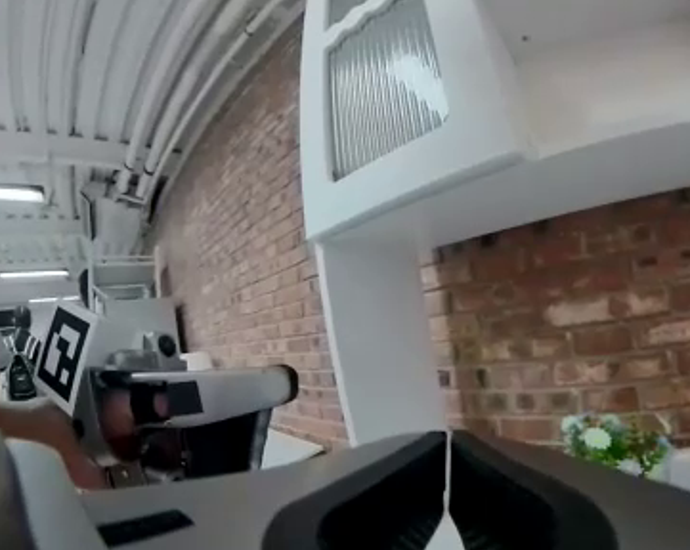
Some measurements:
line length the spot at pixel 258,235 to the cabinet door located at 387,90 (mm) = 982
measured distance the spot at pixel 404,293 to the spot at pixel 293,333 (mm) = 621
the spot at pixel 322,180–the spot at pixel 262,356 distance (mm) = 996
the cabinet door located at 387,90 range from camera (mm) = 329
dist the spot at pixel 255,394 to the spot at pixel 597,424 (mm) = 455
the spot at pixel 322,180 depth estimate (mm) = 398
the spot at pixel 262,356 depth estimate (mm) = 1225
the spot at pixel 404,293 vs the spot at pixel 258,235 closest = spot at pixel 404,293
